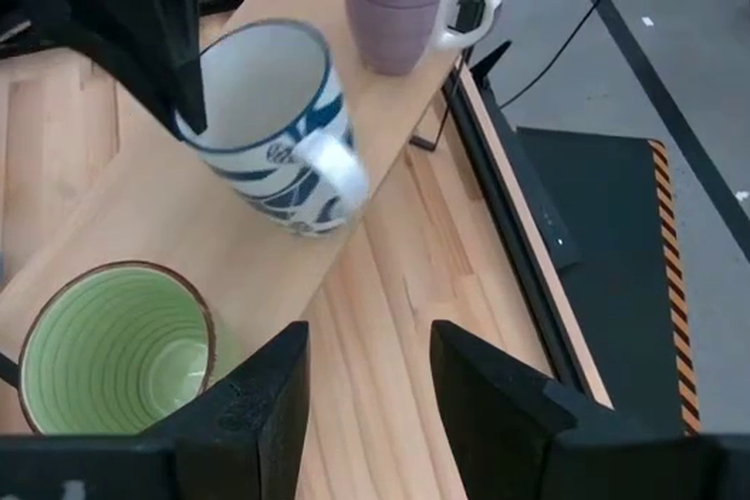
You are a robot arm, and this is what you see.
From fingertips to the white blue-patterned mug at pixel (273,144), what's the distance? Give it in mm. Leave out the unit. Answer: 131
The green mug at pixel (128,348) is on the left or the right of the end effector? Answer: left
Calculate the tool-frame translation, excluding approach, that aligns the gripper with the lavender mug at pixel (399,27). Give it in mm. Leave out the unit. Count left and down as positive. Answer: (-38, -93)
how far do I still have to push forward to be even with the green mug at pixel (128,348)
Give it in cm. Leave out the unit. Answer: 13.1
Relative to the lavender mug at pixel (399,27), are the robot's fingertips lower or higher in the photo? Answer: lower
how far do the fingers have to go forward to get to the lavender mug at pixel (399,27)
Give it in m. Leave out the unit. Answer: 0.262
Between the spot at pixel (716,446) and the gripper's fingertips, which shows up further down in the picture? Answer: the spot at pixel (716,446)
